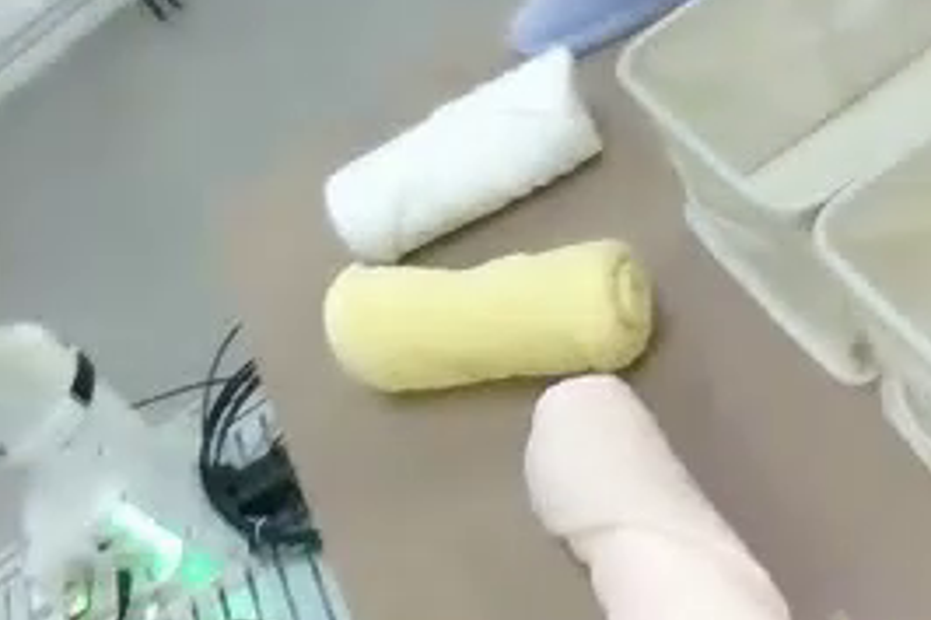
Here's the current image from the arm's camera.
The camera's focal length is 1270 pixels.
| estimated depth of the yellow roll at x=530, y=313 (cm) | 78.4 |
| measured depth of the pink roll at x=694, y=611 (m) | 0.569 |
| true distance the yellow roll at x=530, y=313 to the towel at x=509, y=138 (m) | 0.198 |
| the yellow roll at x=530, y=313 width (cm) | 7.4 |
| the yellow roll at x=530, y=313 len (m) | 0.221 |
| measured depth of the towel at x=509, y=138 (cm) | 93.3 |
